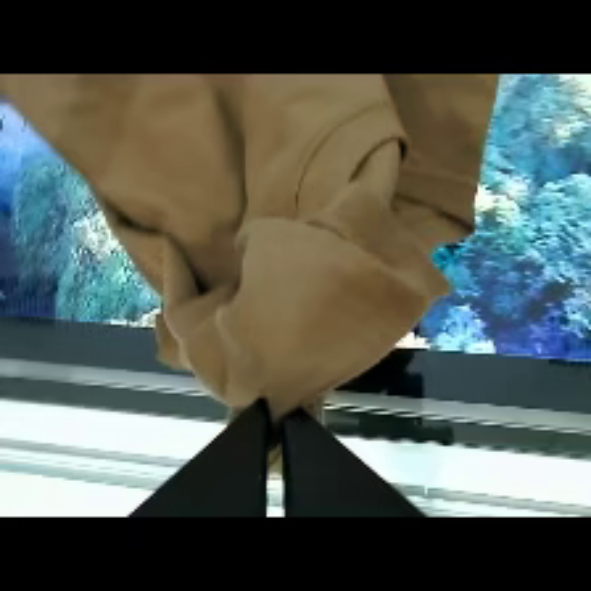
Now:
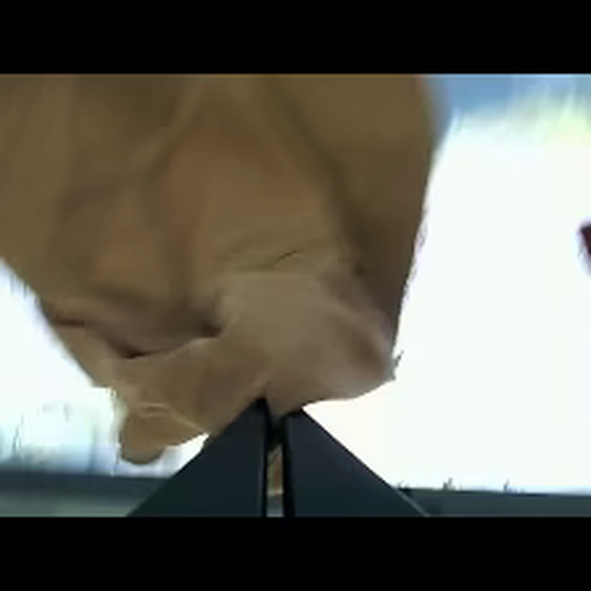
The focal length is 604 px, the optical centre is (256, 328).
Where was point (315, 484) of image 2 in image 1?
on the gripper
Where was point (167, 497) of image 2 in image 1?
on the gripper
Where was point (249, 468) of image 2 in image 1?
on the gripper
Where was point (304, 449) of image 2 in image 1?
on the gripper
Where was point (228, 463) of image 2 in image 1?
on the gripper
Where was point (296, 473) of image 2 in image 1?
on the gripper
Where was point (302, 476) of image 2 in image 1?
on the gripper
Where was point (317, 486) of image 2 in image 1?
on the gripper
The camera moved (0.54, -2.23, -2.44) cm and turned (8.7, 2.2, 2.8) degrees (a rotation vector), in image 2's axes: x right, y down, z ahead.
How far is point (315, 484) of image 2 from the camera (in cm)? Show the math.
In image 1: it moves with the camera, so can't triangulate
Depth by eye ≈ 11.6 cm
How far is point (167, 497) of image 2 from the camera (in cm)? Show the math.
In image 1: it moves with the camera, so can't triangulate
Depth by eye ≈ 10.4 cm
